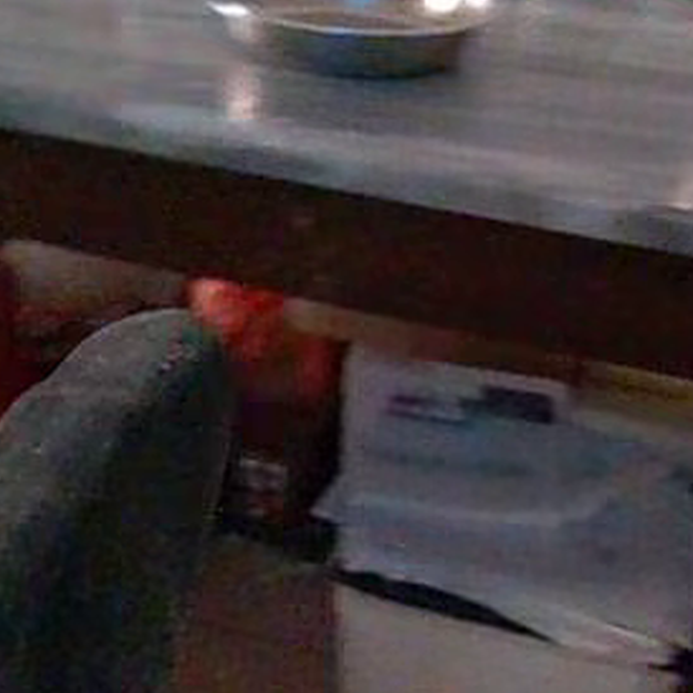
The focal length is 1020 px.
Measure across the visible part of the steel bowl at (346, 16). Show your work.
Real size ≈ 13.1 cm
Edges: (214, 8), (481, 26)
Size in pixels = √((481 − 214)² + (26 − 8)²) = 268 px
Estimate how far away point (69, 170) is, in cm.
45.4
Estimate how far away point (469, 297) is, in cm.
43.7
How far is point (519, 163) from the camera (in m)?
0.434
